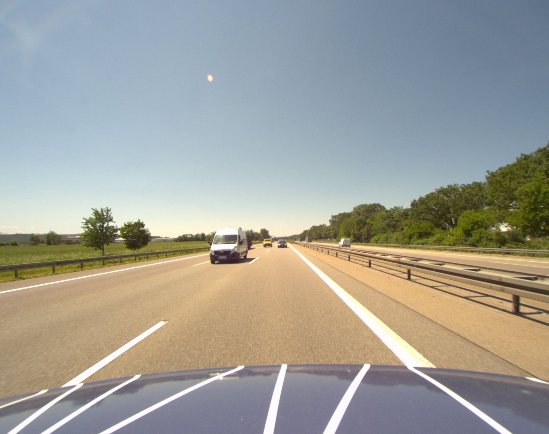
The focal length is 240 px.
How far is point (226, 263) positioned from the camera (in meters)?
18.4

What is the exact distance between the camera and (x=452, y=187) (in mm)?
55805

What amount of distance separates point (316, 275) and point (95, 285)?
967 centimetres

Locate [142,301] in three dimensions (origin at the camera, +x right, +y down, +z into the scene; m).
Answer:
(-3.87, 2.50, 7.13)

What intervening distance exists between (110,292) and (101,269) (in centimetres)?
1066

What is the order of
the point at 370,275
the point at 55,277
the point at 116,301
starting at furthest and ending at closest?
1. the point at 55,277
2. the point at 370,275
3. the point at 116,301

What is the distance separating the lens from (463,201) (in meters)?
52.1

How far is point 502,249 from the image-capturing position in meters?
23.8

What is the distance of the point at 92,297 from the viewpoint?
7.97 metres

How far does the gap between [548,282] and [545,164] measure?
36.0 m

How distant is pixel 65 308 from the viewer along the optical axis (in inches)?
261

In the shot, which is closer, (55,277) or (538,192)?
(55,277)

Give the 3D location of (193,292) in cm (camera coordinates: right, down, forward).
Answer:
(-276, 257, 817)

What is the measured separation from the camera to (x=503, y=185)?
3877 centimetres

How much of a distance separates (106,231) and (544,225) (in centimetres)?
4827

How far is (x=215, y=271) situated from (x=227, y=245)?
4033 mm

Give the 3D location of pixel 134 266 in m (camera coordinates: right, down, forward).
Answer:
(-10.76, 3.86, 18.96)

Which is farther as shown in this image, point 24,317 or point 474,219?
point 474,219

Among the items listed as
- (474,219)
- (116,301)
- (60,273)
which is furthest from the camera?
(474,219)

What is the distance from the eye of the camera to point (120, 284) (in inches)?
405

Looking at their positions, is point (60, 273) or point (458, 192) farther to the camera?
point (458, 192)

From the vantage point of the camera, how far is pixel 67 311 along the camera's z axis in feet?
20.9

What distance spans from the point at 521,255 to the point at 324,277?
86.5 ft
